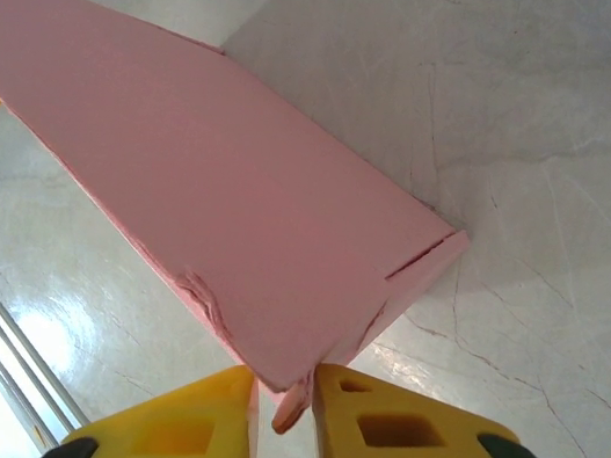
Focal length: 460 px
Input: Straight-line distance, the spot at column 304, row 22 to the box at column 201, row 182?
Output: Roughly 13.3 centimetres in a straight line.
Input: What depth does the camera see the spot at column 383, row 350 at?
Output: 21.4 centimetres from the camera.
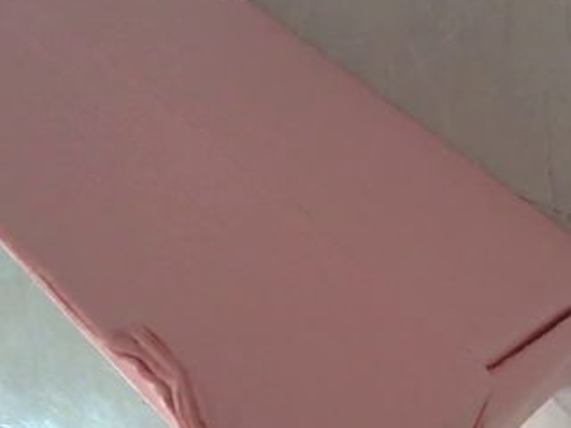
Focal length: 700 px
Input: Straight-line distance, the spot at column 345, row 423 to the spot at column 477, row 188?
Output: Roughly 10.9 centimetres in a straight line.
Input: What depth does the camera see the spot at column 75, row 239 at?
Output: 9.0 centimetres from the camera.
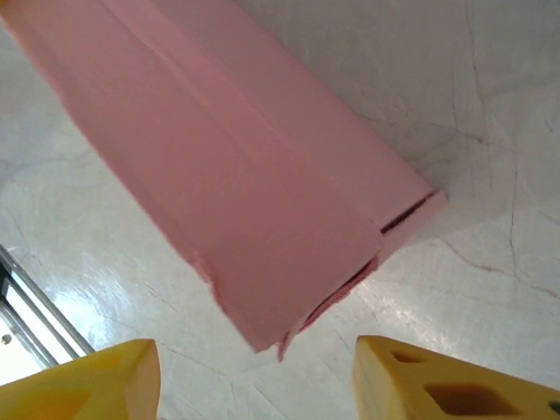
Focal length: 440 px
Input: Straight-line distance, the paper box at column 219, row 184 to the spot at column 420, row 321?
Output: Roughly 14.0 centimetres in a straight line.
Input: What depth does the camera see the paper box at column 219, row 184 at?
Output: 11.1 centimetres from the camera.
